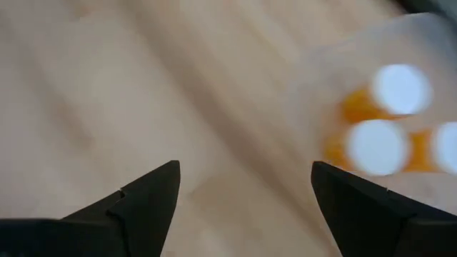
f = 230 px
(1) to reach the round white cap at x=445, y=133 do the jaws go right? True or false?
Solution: True.
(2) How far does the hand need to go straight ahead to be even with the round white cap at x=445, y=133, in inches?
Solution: 3.2 inches from the fingertips.
